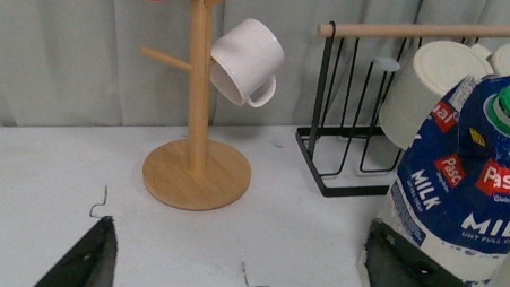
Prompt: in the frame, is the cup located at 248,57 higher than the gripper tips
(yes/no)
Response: Yes

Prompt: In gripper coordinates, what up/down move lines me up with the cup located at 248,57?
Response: 9.7 cm down

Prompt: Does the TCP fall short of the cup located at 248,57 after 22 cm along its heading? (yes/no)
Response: Yes

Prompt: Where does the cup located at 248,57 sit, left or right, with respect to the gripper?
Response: right

